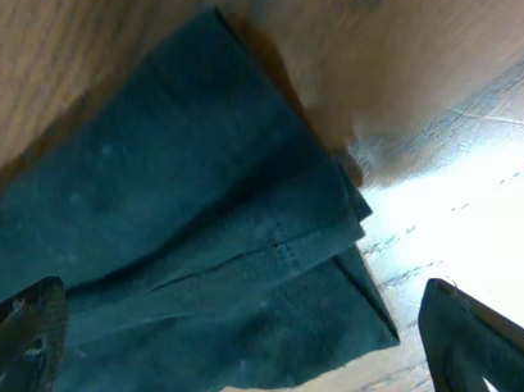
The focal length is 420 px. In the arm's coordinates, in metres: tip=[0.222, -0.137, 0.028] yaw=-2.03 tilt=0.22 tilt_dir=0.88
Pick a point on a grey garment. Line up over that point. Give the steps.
Grey garment: pixel (190, 212)
Where the gripper would land: (268, 230)
Offset right in the picture ≈ -0.025 m
Offset up in the picture ≈ 0.002 m
Picture right, in the arm's axes = (cos(yaw), sin(yaw)) = (cos(-2.03), sin(-2.03)) = (-0.443, -0.896)
Picture up, in the arm's axes = (-sin(yaw), cos(yaw)) = (0.896, -0.443)
Move = offset right × picture right + offset up × picture up = -0.025 × (-0.443, -0.896) + 0.002 × (0.896, -0.443) = (0.013, 0.022) m
Goal = tip + move = (0.222, -0.137) + (0.013, 0.022) = (0.235, -0.115) m
Length of the move = √(0.013² + 0.022²) = 0.026 m
Lined up to begin with (within 0.02 m)? 0.026 ≥ 0.02, so no
